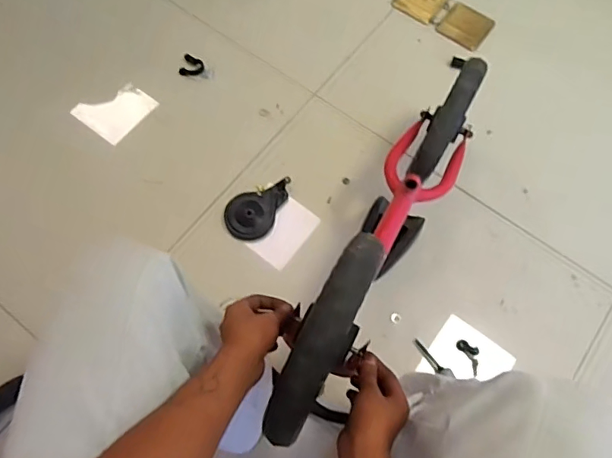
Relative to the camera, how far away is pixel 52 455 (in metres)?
0.390

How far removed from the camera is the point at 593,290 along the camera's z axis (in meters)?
1.037

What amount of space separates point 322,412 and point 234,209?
443mm

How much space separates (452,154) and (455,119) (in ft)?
0.264

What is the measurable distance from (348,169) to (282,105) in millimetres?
232

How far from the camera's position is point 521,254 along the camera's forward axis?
41.37 inches

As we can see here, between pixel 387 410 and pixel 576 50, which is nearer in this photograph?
pixel 387 410

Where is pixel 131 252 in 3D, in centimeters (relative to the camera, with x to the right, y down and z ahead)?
(-16.7, 2.3, 48.1)

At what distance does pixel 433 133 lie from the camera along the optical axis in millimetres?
917

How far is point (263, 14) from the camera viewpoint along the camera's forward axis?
4.219 ft

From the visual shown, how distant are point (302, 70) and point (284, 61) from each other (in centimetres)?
5.1

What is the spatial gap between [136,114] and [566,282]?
2072 mm

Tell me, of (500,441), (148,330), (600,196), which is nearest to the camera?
(500,441)

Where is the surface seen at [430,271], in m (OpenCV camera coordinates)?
(0.264, 0.089, 1.062)

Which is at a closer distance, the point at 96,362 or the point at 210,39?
the point at 96,362

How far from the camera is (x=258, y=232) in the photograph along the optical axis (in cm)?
105.3

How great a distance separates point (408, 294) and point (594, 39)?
844mm

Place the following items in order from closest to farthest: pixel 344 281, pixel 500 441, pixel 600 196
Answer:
1. pixel 500 441
2. pixel 344 281
3. pixel 600 196

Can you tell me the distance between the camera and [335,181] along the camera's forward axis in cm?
111.4

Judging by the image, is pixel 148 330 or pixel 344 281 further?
pixel 344 281

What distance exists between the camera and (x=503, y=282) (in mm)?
1034

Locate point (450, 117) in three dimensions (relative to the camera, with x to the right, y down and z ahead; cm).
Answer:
(25.8, -19.9, 89.7)

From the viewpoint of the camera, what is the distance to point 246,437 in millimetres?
809
